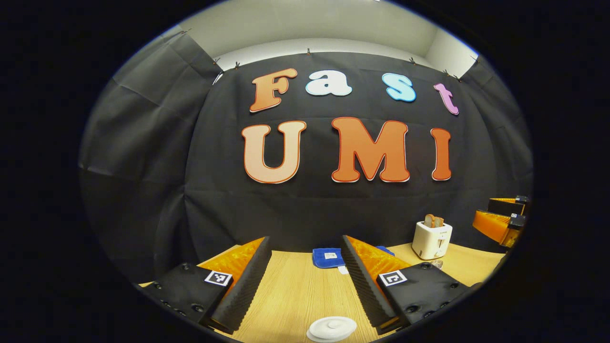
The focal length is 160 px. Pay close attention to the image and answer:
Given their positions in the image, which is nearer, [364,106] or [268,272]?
[268,272]

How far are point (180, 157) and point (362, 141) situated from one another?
875 millimetres

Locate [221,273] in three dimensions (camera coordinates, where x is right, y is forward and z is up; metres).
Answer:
(-0.054, 0.067, -0.073)

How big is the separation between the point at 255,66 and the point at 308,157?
75.7 centimetres

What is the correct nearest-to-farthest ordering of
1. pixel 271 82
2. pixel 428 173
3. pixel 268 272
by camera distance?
1. pixel 268 272
2. pixel 428 173
3. pixel 271 82

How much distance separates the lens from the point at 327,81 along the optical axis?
0.636 m

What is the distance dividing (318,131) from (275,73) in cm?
49.8

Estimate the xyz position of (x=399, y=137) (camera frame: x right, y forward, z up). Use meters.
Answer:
(0.428, 0.590, 0.193)

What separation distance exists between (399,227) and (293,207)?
52.3 centimetres

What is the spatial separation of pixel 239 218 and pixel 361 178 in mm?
607

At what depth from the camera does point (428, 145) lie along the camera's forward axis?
0.557 metres

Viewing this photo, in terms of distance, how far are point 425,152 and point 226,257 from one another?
0.812 m

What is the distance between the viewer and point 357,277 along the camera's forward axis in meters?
0.083

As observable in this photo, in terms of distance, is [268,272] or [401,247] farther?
[401,247]

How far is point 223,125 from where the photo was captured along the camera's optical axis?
2.211ft

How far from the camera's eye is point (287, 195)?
655 millimetres

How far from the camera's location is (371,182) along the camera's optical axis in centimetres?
61.4

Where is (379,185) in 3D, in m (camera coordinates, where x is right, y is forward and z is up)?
(0.318, 0.604, -0.053)

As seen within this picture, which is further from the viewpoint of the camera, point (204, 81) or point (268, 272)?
point (204, 81)

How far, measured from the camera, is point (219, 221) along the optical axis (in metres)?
0.664

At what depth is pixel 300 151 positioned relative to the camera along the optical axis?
64.4 cm

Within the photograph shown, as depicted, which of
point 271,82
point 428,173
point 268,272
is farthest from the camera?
point 271,82

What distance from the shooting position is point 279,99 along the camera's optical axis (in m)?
0.667
